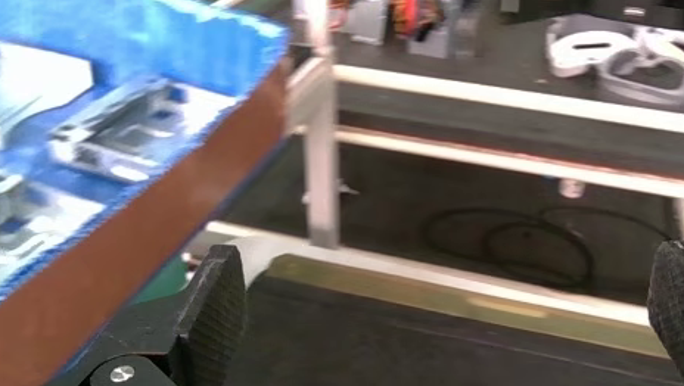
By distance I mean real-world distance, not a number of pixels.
Query: Give an estimate of the distance between the spot at (86, 137) and the spot at (103, 262). Tell me briefly.
Result: About 17.3cm.
Query: Tell me the distance between the spot at (187, 87) and the spot at (74, 338). Tell me briefly.
Result: roughly 27.9cm
Query: How far off is the spot at (89, 379) from whoever took this picture? Tell me briefly.
Result: Maybe 11.1cm.
